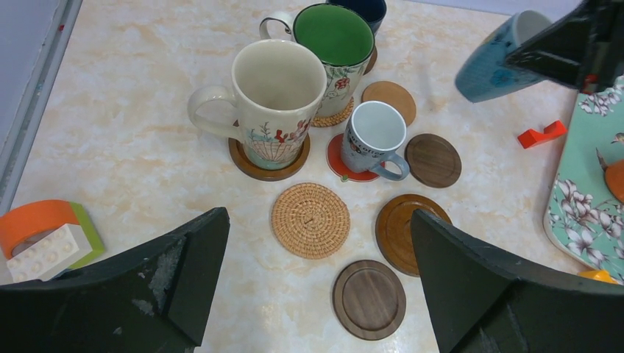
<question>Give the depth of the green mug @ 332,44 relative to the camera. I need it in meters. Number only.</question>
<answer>0.43</answer>
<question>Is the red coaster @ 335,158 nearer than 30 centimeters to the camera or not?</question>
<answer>no</answer>
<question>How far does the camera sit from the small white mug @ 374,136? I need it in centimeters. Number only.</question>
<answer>41</answer>
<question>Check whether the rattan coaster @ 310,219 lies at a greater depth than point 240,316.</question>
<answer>yes</answer>
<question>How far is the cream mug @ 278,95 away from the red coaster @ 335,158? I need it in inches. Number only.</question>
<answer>5</answer>
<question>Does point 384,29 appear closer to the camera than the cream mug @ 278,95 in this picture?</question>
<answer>no</answer>
